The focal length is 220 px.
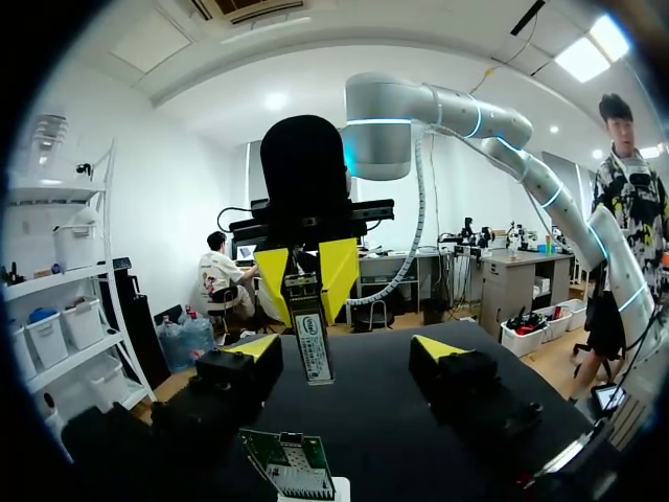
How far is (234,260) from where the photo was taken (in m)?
2.84

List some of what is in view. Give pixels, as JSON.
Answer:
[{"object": "green circuit board", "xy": [280, 462]}, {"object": "white holder", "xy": [343, 489]}]

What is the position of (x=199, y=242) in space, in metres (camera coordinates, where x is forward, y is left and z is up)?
(2.392, 1.881, 0.178)

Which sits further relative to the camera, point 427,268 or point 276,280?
point 427,268

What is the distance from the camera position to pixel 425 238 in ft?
9.37

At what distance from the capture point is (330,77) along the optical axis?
159.6 cm

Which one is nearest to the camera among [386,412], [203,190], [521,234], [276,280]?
[276,280]

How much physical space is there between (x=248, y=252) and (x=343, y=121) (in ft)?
7.32

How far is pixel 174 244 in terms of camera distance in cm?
192.6

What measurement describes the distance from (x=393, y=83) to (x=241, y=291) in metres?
2.35

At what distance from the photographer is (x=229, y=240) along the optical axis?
2.95m

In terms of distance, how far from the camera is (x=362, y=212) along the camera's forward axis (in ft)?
0.58

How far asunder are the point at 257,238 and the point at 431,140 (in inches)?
130.95

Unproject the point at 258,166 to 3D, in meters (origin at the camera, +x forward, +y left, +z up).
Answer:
(2.987, 1.316, 1.360)

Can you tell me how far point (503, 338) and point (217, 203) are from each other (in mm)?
3747

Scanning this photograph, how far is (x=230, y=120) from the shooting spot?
207.6cm

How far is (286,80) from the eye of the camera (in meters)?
1.54

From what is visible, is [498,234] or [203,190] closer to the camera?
[498,234]
